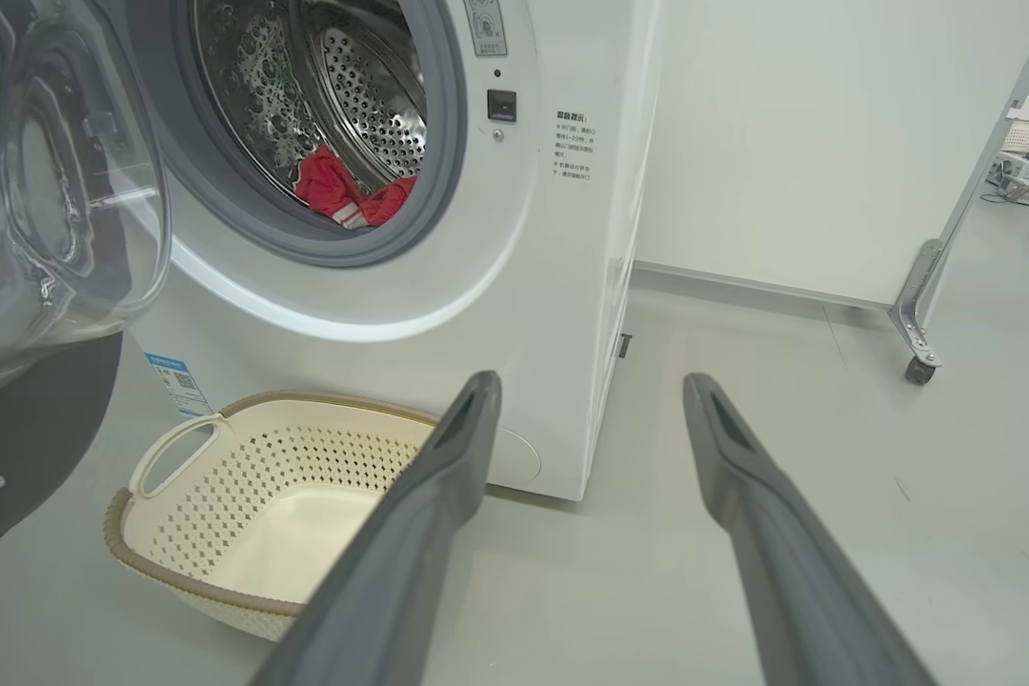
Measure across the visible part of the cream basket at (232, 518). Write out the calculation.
Real size ≈ 22.1 cm
Edges: (177, 594), (324, 394)
Apparent size = √((324 − 177)² + (594 − 394)²) = 248 px
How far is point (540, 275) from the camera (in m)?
0.383
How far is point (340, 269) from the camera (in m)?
0.442
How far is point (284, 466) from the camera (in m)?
0.531
